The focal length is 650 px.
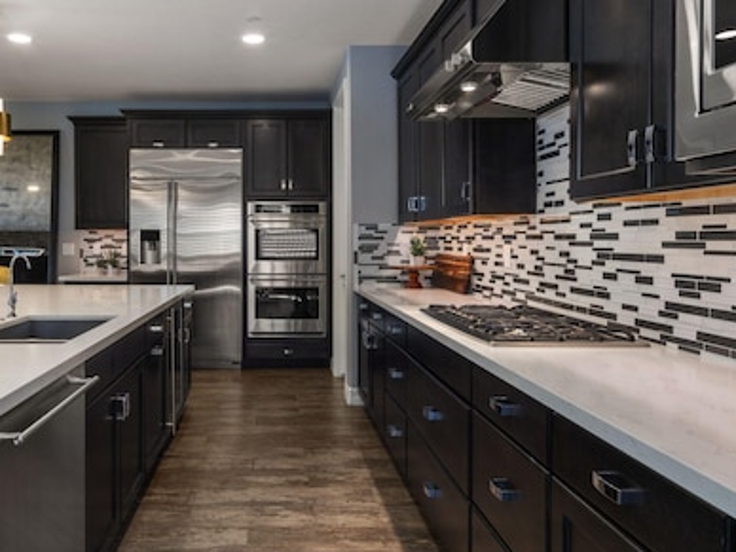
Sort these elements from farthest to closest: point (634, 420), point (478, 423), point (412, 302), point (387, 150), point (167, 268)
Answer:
1. point (167, 268)
2. point (387, 150)
3. point (412, 302)
4. point (478, 423)
5. point (634, 420)

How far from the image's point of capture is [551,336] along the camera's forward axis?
6.88ft

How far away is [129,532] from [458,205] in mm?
2240

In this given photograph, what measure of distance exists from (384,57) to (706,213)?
333 cm

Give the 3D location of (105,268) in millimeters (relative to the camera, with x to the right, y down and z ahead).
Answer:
(-2656, -77, 6255)

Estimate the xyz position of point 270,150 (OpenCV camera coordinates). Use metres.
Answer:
(-0.93, -1.17, 6.02)

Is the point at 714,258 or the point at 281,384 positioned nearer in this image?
the point at 714,258

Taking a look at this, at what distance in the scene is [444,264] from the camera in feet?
14.5

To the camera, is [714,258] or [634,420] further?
[714,258]

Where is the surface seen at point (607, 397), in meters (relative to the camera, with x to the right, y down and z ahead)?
(0.47, 0.24, 1.37)

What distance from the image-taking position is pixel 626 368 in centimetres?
171

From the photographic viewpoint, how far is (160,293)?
148 inches

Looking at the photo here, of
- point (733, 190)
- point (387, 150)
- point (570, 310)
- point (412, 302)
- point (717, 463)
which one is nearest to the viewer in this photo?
point (717, 463)

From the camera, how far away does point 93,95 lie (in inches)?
237

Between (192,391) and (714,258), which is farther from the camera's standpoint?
(192,391)

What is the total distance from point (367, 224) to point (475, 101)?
2105 millimetres

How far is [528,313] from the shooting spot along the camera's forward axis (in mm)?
2782

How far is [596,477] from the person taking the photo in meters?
1.23

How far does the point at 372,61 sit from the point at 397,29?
39cm

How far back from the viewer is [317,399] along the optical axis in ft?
15.9

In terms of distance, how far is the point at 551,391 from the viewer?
142 cm

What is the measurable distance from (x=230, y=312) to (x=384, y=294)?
7.75 ft

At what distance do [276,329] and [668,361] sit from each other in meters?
4.46
